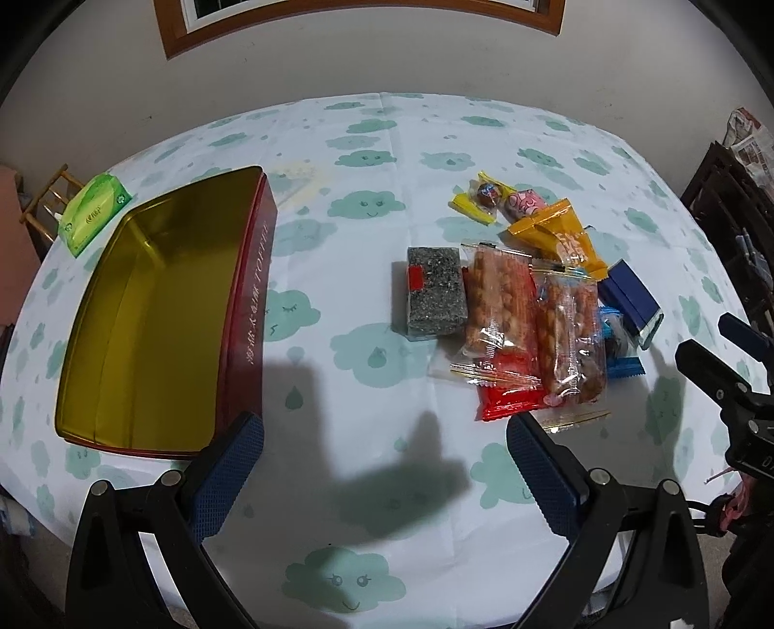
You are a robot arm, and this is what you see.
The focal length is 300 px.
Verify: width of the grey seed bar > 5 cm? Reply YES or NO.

NO.

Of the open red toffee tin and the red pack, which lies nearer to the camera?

The red pack.

